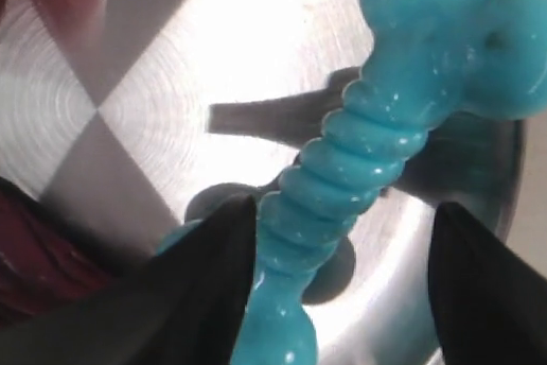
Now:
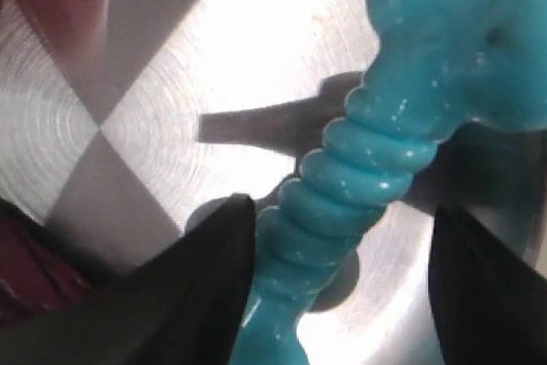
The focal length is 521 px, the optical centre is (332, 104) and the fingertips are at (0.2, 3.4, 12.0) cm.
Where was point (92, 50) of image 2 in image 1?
[92, 34]
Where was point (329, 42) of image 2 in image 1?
[318, 29]
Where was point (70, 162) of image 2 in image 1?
[68, 141]
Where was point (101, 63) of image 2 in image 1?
[100, 47]
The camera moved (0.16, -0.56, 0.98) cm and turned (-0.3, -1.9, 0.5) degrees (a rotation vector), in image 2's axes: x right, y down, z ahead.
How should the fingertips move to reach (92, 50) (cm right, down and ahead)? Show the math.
Same point in image 1: (92, 34)
Lens distortion: small
Without the rotation = (92, 34) rotated by (0.3, 1.9, -0.5) degrees = (112, 34)
Parallax in x = 112 - 92 = 20 px
Pixels from centre = 112 - 332 = -220 px
Depth = (focal length · move right - pixels from centre · move ahead) / parallax = (521 · 0.16 - (-220) · 0.98) / 20 = (83.36 - (-215.6)) / 20 = 298.96 / 20 = 14.9 cm
Right of the camera = (x - centre x) · depth / focal length = (92 - 332) · 14.9 / 521 = -6.9 cm
Down from the camera = (y - centre y) · depth / focal length = (50 - 104) · 14.9 / 521 = -1.5 cm
Offset = (right, down, depth) - fingertips = (-6.9, -1.5, 14.9) - (0.2, 3.4, 12.0) = (-7.1, -4.9, 2.9) cm
If I closed now, would that point be between the fingertips? no
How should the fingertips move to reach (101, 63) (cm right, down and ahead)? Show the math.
Same point in image 1: (100, 47)
Lens distortion: small
Without the rotation = (100, 47) rotated by (0.3, 1.9, -0.5) degrees = (120, 47)
Parallax in x = 120 - 101 = 19 px
Pixels from centre = 120 - 332 = -212 px
Depth = (focal length · move right - pixels from centre · move ahead) / parallax = (521 · 0.16 - (-212) · 0.98) / 19 = (83.36 - (-207.76)) / 19 = 291.12 / 19 = 15.3 cm
Right of the camera = (x - centre x) · depth / focal length = (101 - 332) · 15.3 / 521 = -6.8 cm
Down from the camera = (y - centre y) · depth / focal length = (63 - 104) · 15.3 / 521 = -1.2 cm
Offset = (right, down, depth) - fingertips = (-6.8, -1.2, 15.3) - (0.2, 3.4, 12.0) = (-7.0, -4.6, 3.3) cm
If I closed now, would that point be between the fingertips? no
